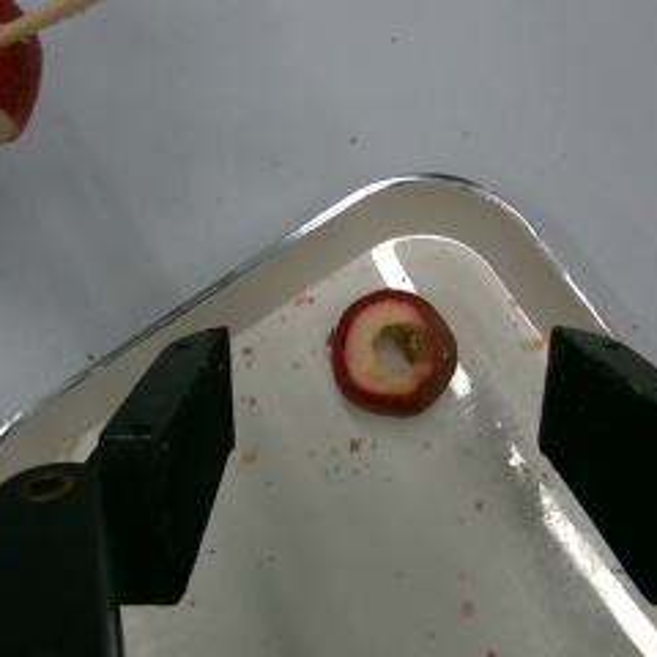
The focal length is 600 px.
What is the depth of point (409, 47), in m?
0.166
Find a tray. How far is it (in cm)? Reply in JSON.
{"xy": [403, 540], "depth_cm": 14.0}
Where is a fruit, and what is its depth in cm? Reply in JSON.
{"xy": [390, 340], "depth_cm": 13.4}
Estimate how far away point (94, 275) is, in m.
0.163
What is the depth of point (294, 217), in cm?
16.1
